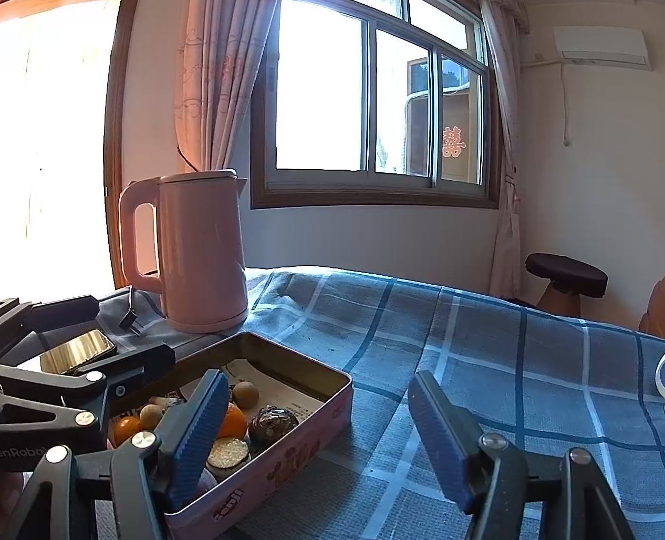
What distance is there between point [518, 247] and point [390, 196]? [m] 1.263
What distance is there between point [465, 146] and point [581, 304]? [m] 1.373
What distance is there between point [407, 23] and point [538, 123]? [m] 1.322
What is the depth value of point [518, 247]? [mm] 2142
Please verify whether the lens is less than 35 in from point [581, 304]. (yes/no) No.
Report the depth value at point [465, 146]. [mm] 2034
